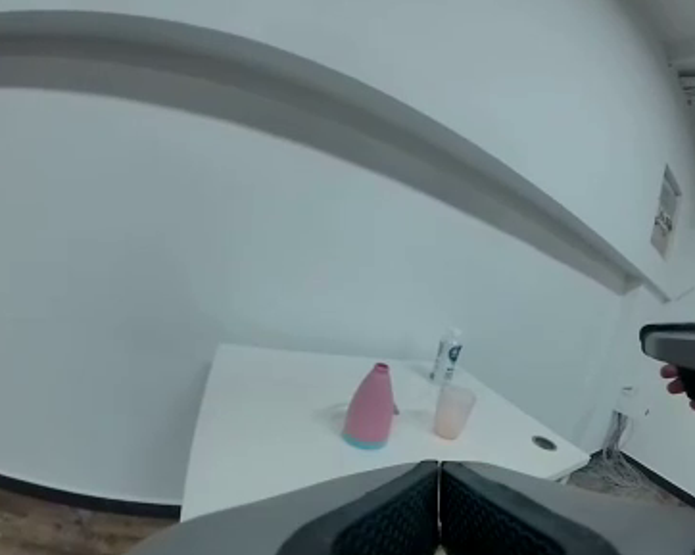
> Checking: how far is pixel (500, 323) from my camera right now? [cm] Answer in a sentence.
Pixel (500, 323) lies at roughly 108.8 cm from the camera.
> Would you say pixel (563, 292) lies more than 300 cm from where the camera is? Reply YES or NO.
NO.
> Need to know if pixel (294, 456) is further from the camera than pixel (425, 152). Reply YES or NO.
NO.
> Report the depth value at pixel (406, 406). [cm] Answer in a sentence.
In this image, the depth of pixel (406, 406) is roughly 64.0 cm.
> How far does pixel (294, 456) sit from pixel (315, 287)? [cm] Answer in a sentence.
Measured in 3D, the distance from pixel (315, 287) to pixel (294, 456) is 53.2 cm.
